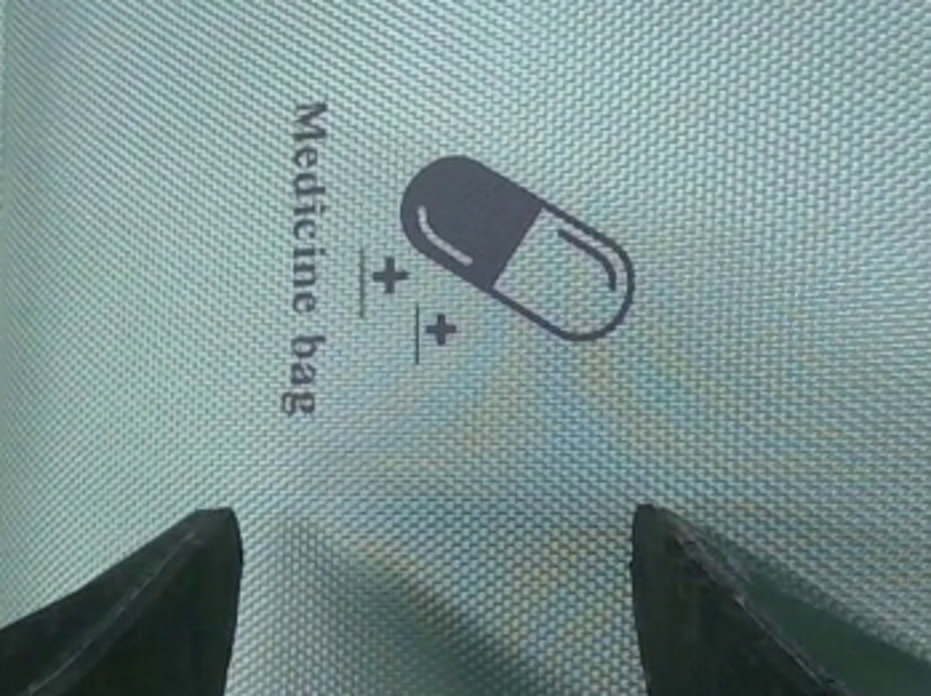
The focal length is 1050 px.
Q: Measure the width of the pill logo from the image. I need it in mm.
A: 16
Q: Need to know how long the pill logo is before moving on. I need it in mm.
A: 40
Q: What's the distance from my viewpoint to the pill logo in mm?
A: 159
